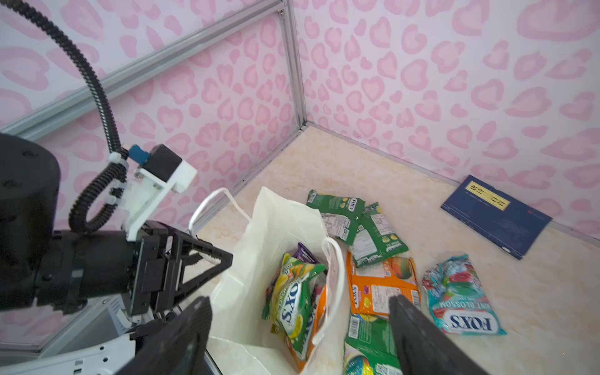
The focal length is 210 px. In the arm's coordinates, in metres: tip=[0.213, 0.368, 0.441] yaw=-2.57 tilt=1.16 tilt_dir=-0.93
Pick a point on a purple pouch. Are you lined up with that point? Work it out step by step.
Purple pouch: pixel (305, 254)
Going straight down, the gripper lands at: (330, 357)
Offset right in the image ≈ -0.034 m
Offset up in the image ≈ 0.162 m
Image right, in the arm's axes = (cos(yaw), sin(yaw)) = (cos(-2.57), sin(-2.57)) = (-0.841, -0.541)
Image up, in the arm's axes = (-sin(yaw), cos(yaw)) = (0.541, -0.841)
Move = offset right * image right + offset up * image up = -0.034 * (-0.841, -0.541) + 0.162 * (0.541, -0.841) = (0.116, -0.118) m
Goal = tip + move = (0.213, 0.368) + (0.116, -0.118) = (0.329, 0.250) m
Distance to move = sqrt(0.116^2 + (-0.118)^2) = 0.165 m
Lined up (within 0.02 m)? 0.165 >= 0.02, so no
